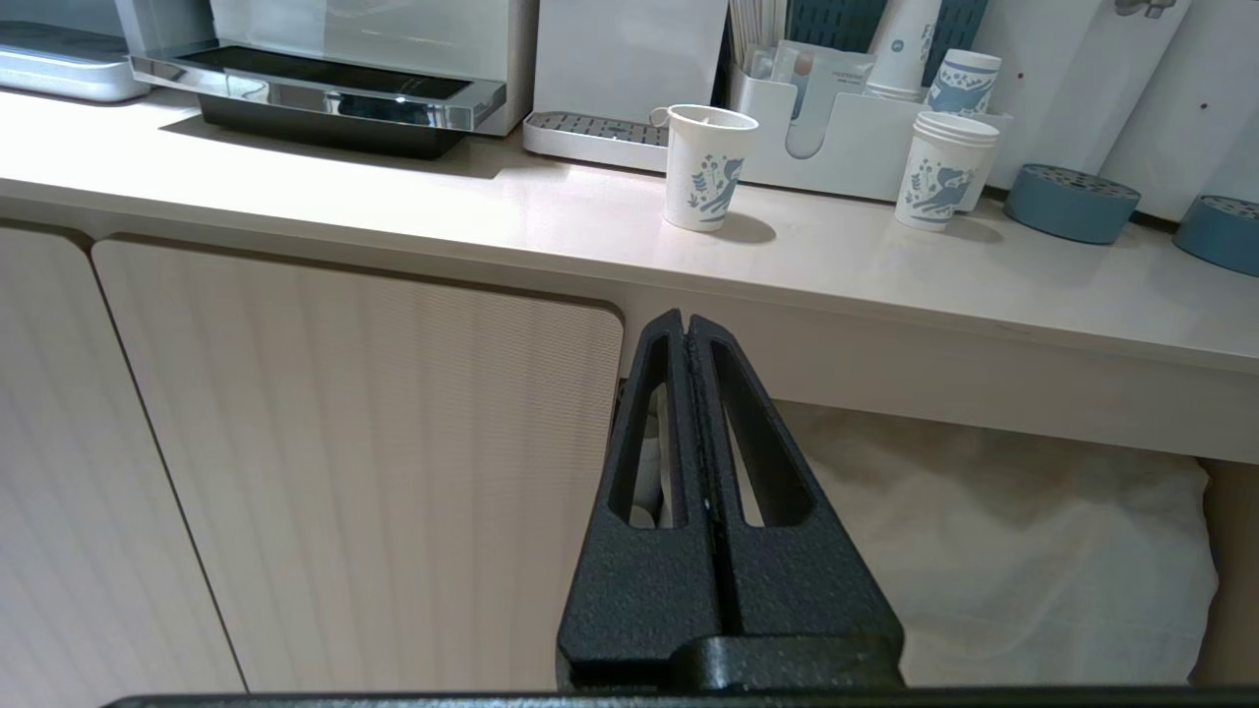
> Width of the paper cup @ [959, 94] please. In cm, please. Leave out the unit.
5.6
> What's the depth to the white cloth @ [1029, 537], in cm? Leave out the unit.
76.2
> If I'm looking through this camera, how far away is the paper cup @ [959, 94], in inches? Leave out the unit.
25.9
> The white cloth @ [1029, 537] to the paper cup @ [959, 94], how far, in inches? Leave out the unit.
20.0
